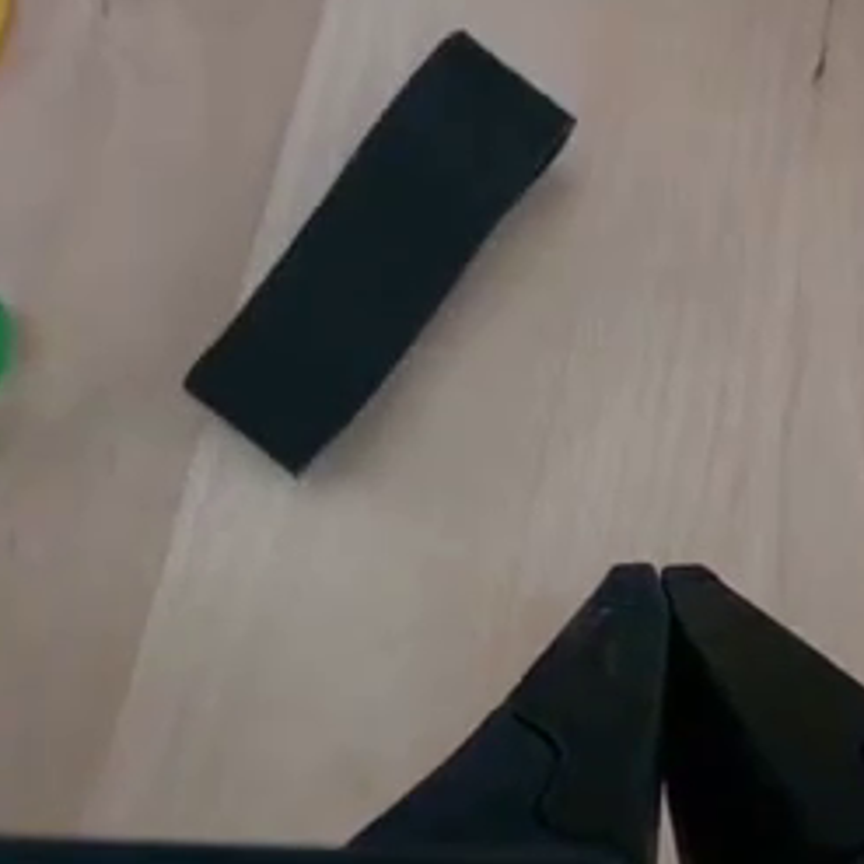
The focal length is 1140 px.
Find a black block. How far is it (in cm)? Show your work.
Pixel: (376, 246)
Opposite edges: (241, 432), (516, 73)
Span in the image = √((516 - 241)² + (432 - 73)²) = 452 px
True span ≈ 5.9 cm
Distance = focal length × true span / span in the image = 1140 × 5.9 / 452 = 14.9 cm
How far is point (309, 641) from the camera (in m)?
0.15
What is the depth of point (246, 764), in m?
0.14
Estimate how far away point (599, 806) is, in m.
0.06
